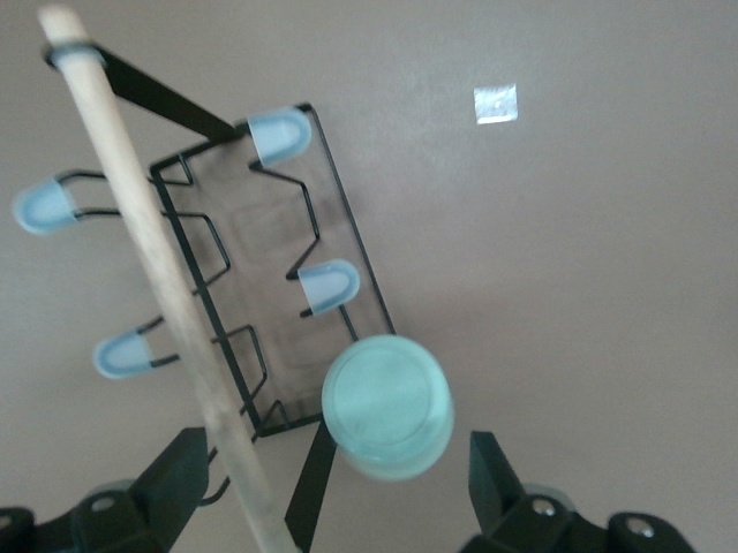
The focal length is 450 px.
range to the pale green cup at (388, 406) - 22.2 cm.
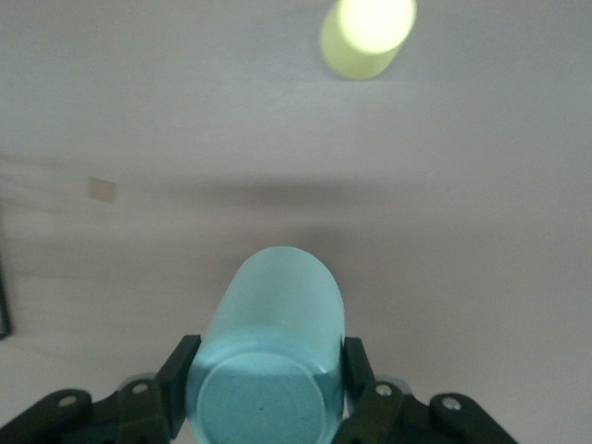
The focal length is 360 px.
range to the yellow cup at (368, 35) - 27.3 cm.
